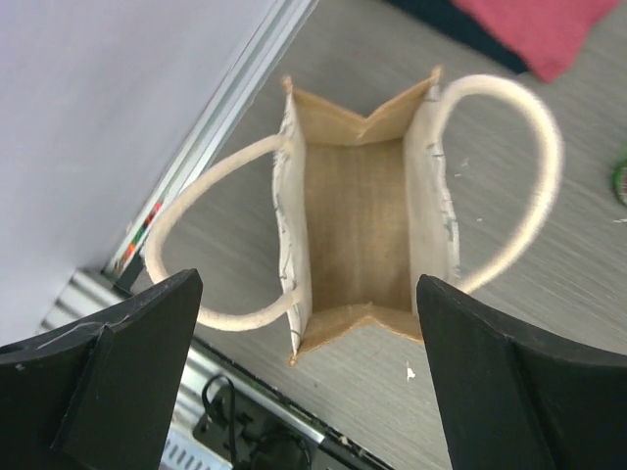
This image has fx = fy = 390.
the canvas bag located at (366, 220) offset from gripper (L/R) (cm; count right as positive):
6.1
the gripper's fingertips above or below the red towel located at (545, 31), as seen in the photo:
below
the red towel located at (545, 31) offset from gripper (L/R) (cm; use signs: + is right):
24.2
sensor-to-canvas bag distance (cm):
43.2
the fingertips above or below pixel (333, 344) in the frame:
above
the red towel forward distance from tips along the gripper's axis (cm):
33.5
